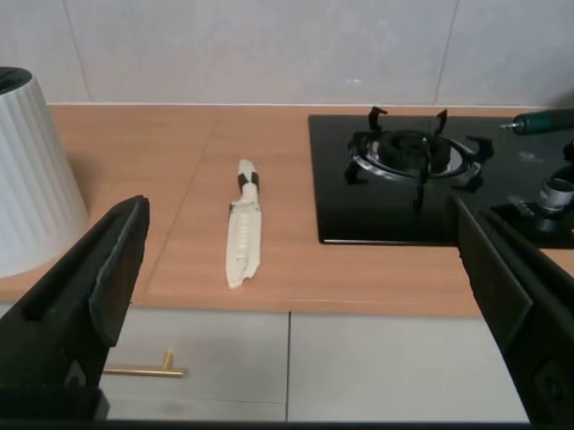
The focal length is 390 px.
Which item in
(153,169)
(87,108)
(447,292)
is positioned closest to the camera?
(447,292)

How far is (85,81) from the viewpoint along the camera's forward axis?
0.88 meters

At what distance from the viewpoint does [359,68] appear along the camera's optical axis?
0.88 metres

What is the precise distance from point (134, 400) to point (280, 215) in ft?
1.33

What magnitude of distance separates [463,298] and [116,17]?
32.25 inches

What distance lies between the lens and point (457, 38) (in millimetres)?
847

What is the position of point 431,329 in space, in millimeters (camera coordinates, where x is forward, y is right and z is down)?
(509, 183, 145)

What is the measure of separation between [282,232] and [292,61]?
51.2cm

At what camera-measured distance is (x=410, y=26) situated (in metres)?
0.83

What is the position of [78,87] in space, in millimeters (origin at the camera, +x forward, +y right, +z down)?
(883, -481, -294)

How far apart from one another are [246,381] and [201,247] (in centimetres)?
25.6

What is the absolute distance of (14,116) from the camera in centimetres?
38.0

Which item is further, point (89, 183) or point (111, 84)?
point (111, 84)

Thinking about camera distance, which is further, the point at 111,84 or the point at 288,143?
the point at 111,84

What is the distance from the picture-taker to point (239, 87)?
0.89 metres

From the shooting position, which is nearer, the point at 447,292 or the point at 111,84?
the point at 447,292

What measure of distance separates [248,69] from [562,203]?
64.0cm

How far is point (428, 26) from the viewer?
32.65 inches

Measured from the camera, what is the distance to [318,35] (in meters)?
0.83

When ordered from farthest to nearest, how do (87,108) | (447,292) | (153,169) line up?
1. (87,108)
2. (153,169)
3. (447,292)

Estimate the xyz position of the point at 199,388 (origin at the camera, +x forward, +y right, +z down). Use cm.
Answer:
(62.2, -14.1, 27.8)

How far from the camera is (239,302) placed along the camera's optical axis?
431 millimetres

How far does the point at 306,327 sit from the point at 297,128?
0.35m
